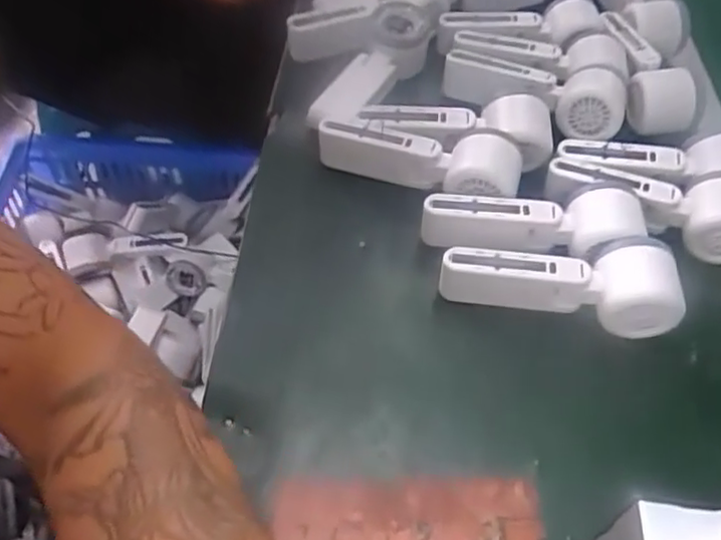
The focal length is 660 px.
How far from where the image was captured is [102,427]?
11.38 inches

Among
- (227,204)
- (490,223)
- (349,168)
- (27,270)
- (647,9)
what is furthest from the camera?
(227,204)

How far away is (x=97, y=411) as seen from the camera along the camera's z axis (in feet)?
0.96

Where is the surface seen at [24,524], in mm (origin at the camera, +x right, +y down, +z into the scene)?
(-233, 177, 473)

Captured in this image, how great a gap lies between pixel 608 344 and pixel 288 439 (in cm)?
22.7

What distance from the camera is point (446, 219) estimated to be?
0.49 m

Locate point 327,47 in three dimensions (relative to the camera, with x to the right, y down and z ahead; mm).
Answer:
(-29, -200, 589)

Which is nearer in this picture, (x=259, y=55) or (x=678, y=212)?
(x=678, y=212)

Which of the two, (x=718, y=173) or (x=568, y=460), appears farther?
(x=718, y=173)

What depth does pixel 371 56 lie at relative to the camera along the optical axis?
1.837ft

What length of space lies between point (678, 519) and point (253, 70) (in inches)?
25.41

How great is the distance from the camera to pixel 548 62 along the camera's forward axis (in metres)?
0.57

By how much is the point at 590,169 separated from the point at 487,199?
93 millimetres

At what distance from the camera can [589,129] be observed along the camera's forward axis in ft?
1.79

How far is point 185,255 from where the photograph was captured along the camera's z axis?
2.946 feet

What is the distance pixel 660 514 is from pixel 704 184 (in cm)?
27.5

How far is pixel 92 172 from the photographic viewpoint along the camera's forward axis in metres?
1.00

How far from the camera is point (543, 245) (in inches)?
18.94

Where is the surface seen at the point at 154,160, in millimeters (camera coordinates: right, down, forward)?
(-303, -163, 980)

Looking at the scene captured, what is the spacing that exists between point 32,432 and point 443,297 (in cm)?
27.7

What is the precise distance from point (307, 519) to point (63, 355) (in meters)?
0.15

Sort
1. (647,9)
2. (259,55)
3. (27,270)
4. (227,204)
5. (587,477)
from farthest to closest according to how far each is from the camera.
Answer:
(227,204)
(259,55)
(647,9)
(587,477)
(27,270)

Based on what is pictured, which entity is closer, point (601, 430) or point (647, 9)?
point (601, 430)
